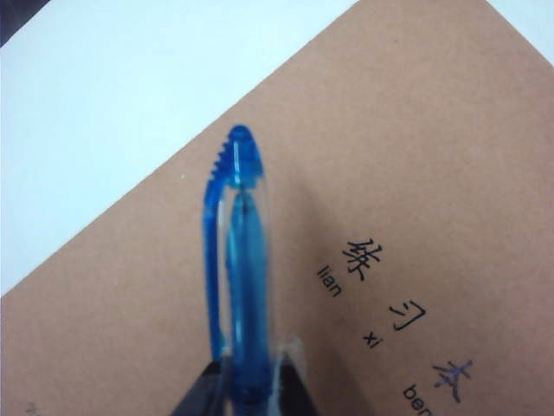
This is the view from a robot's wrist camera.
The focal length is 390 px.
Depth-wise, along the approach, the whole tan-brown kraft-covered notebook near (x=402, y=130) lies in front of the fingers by 6.7 centimetres.
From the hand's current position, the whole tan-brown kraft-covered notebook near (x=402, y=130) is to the right.
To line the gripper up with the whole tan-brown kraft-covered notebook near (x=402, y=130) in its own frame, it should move 4.9 centimetres to the right and 3.4 centimetres up.
